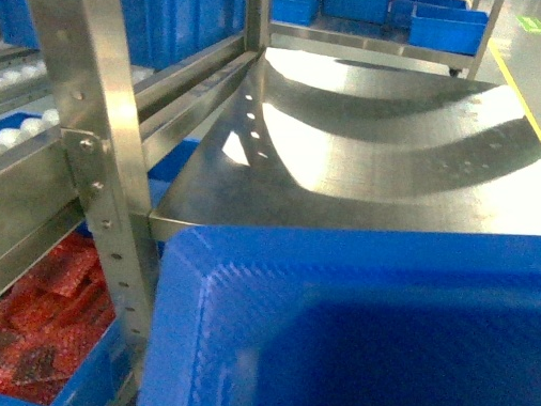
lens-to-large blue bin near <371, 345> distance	0.066 m
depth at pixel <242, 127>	0.692 m
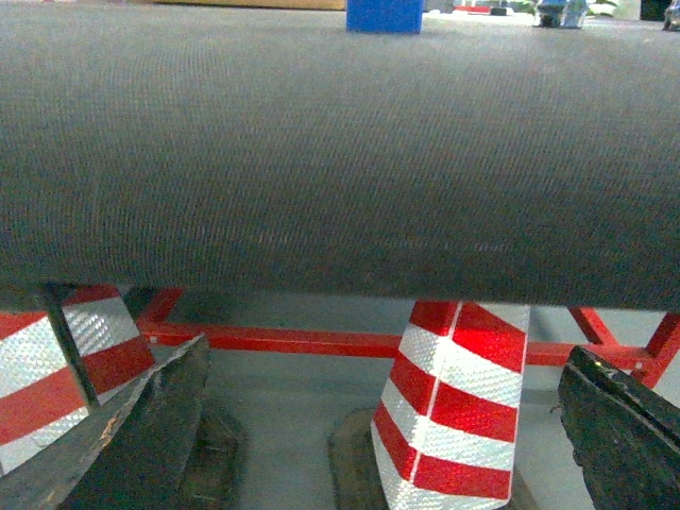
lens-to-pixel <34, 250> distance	0.135 m
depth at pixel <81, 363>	0.501 m
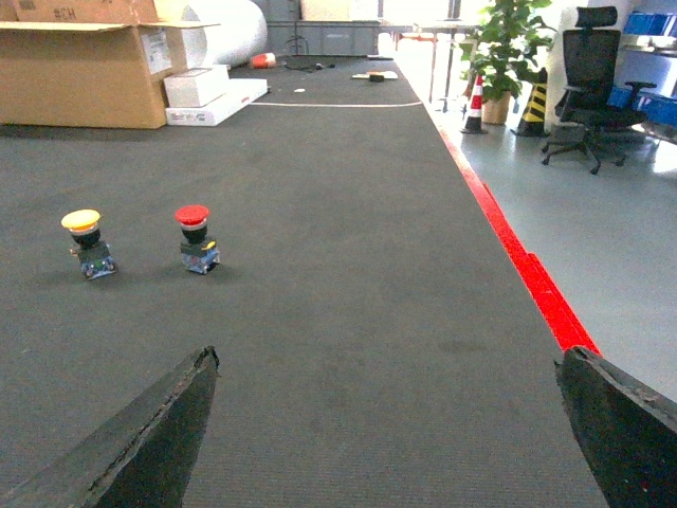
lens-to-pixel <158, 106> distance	1.127 m
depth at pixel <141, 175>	0.847 m
